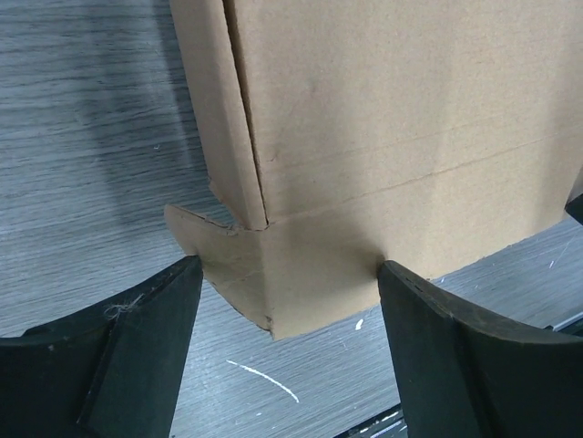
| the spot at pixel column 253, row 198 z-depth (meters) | 0.110 |
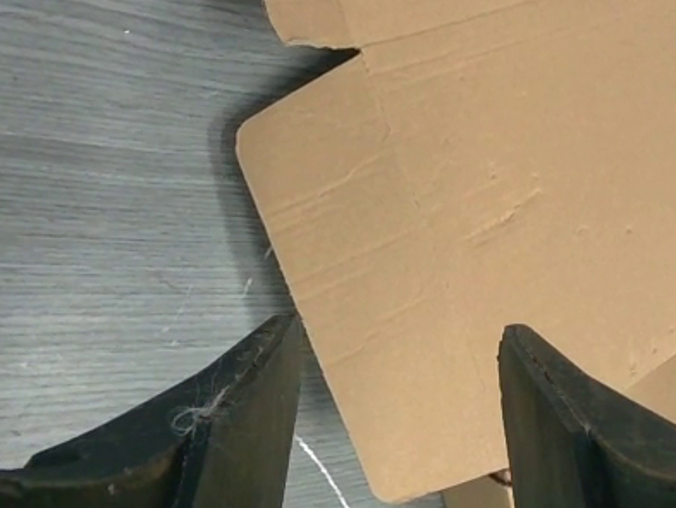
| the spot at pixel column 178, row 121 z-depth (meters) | 0.249 |
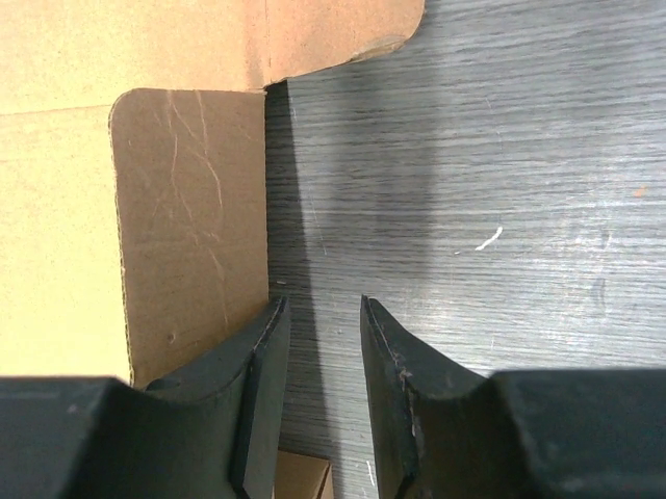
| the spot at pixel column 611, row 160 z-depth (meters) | 0.128 |
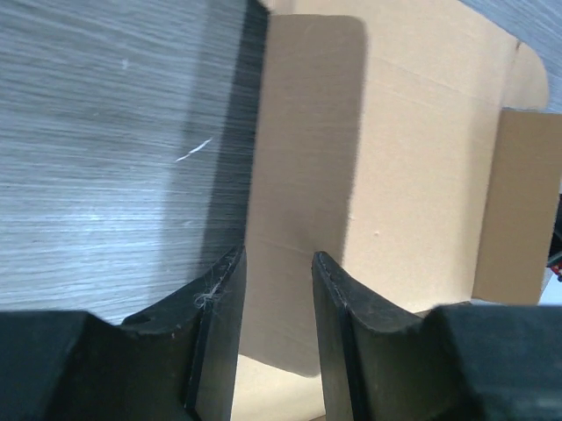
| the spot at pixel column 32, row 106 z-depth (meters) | 0.155 |
